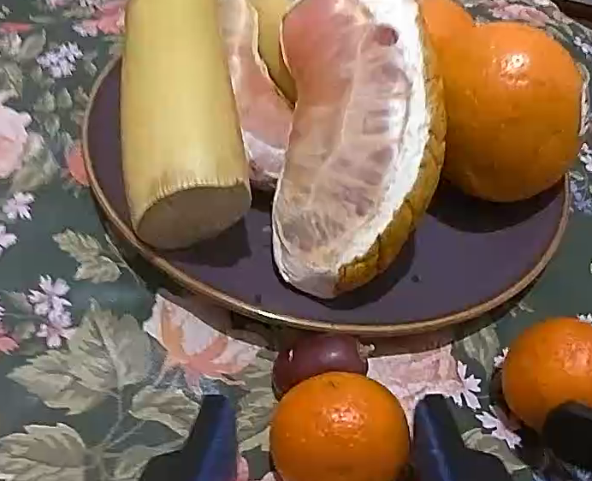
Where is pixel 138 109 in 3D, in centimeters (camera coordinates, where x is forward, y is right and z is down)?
(14.8, -4.7, -3.9)

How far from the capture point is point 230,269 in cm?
15.5

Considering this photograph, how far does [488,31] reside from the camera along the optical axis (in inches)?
6.43

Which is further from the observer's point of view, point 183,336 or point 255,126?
point 255,126

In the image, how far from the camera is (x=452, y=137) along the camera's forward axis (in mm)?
167

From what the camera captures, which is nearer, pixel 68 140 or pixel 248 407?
pixel 248 407

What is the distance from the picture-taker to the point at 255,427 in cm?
13.6

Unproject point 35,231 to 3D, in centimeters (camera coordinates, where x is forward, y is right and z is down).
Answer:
(16.6, -9.0, -0.4)

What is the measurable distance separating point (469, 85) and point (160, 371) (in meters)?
0.13

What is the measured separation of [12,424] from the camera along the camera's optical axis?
124mm

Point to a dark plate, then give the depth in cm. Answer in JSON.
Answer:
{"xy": [412, 316], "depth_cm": 15.1}

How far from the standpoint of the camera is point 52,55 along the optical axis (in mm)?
224

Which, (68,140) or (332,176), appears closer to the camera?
(332,176)

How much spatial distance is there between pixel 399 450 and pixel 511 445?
0.05m

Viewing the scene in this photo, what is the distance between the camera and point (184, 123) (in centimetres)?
14.5

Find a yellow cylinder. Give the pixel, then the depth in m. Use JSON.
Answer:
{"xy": [177, 110], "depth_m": 0.146}

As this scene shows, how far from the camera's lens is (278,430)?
0.12 meters

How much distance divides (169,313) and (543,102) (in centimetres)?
13.6

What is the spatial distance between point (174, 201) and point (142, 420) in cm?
6.0
